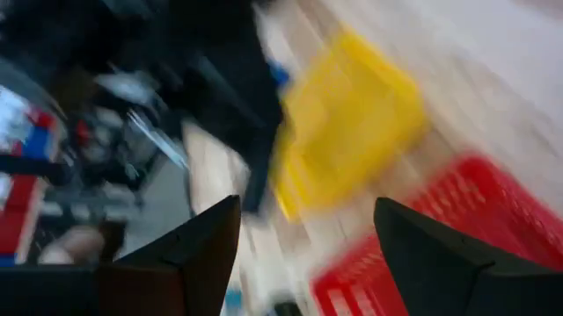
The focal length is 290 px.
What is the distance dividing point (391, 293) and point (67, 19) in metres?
0.273

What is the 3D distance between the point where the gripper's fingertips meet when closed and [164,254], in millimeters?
59

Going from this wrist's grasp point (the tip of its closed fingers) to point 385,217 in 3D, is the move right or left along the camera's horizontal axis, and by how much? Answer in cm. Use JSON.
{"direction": "right", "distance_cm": 2.5}

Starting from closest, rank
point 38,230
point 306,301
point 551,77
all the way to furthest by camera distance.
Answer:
1. point 551,77
2. point 306,301
3. point 38,230

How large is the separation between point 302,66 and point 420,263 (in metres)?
0.337

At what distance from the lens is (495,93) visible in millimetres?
205

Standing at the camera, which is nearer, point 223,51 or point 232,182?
point 223,51

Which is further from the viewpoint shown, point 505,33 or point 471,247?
point 505,33

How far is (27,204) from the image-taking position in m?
2.497

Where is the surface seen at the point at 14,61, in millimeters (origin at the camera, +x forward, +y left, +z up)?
(121, 113, 42)

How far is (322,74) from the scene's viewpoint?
28.8 centimetres

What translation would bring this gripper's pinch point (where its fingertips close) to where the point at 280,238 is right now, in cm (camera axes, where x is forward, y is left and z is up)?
(23.2, 1.2, -7.4)

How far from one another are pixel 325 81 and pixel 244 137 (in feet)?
0.480

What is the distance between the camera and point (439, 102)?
0.234 m

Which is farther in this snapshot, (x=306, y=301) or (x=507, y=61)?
(x=306, y=301)

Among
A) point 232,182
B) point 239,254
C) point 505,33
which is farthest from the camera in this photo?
point 232,182

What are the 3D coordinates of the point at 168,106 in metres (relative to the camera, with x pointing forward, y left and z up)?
(0.181, 0.071, 0.034)

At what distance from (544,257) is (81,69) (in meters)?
0.283

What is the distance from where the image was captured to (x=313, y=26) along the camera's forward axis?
378 millimetres

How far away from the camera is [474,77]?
0.715ft

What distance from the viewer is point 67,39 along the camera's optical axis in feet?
0.448

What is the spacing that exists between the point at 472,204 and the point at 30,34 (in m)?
0.267

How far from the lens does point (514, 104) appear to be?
196mm

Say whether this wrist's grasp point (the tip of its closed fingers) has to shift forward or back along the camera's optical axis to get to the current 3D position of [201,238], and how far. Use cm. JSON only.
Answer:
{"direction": "back", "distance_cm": 3.8}

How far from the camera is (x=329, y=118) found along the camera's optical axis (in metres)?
0.317

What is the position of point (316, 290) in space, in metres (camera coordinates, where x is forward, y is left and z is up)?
(0.219, -0.027, -0.100)

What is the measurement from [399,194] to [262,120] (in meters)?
0.156
